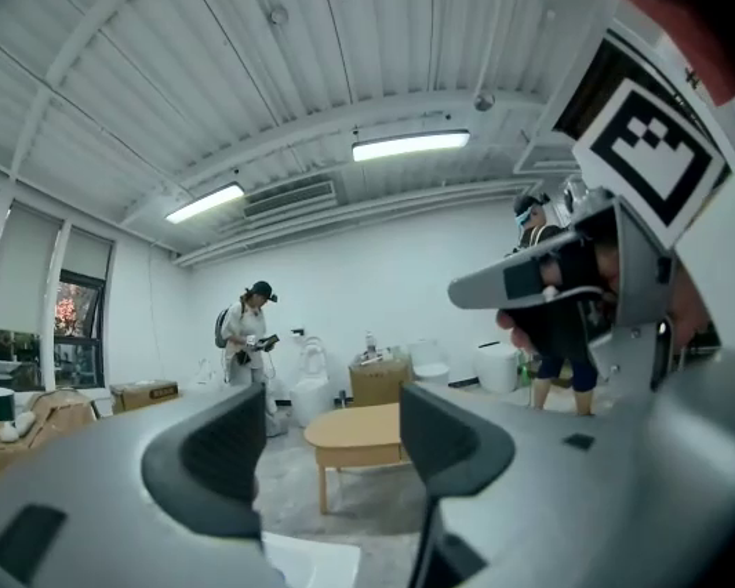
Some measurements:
[request] Compare the depth of the cap @ column 261, row 289 and the light wooden oval table @ column 359, row 434. Which is farther?
[reply] The cap
[request] depth from camera for pixel column 316, row 159
Answer in cm.
[reply] Approx. 199 cm
[request] camera to pixel column 319, row 93 distance pls
Answer in cm.
[reply] Approx. 126 cm
[request] Which of these two is further from the camera: pixel column 492, row 242, pixel column 208, row 169?
[reply] Pixel column 492, row 242
[request] Depth estimate for pixel column 286, row 189, please. Answer in cm.
[reply] Approx. 231 cm
[request] Say the depth of pixel column 407, row 200. Answer in cm.
[reply] Approx. 256 cm
[request] What depth would a depth sensor at the camera report for pixel column 375, row 210? Answer in cm.
[reply] Approx. 261 cm
